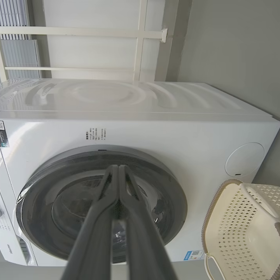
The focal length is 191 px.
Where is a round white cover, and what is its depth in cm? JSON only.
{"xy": [244, 159], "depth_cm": 45.2}
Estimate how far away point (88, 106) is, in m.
0.446
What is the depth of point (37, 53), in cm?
90.8
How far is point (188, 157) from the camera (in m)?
0.442
